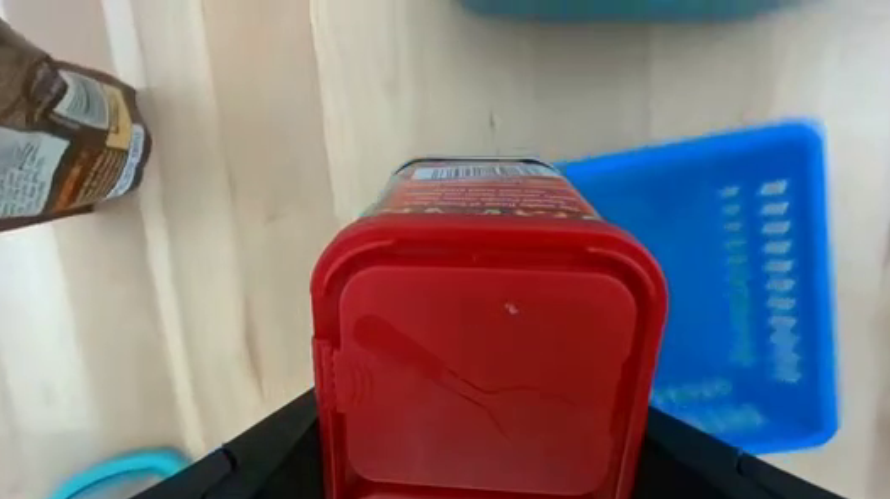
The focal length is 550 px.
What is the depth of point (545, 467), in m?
0.08
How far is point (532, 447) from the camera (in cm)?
7.7
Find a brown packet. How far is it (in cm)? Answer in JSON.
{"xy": [7, 132], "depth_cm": 18.0}
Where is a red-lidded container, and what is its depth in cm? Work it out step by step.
Location: (488, 430)
Edges: (315, 379), (650, 386)
Size in pixels = √((650 - 315)² + (386 - 379)²) = 335 px
Actual size ≈ 4.6 cm
Distance = focal length × actual size / size in pixels = 550 × 4.6 / 335 = 7.6 cm
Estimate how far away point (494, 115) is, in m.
0.24
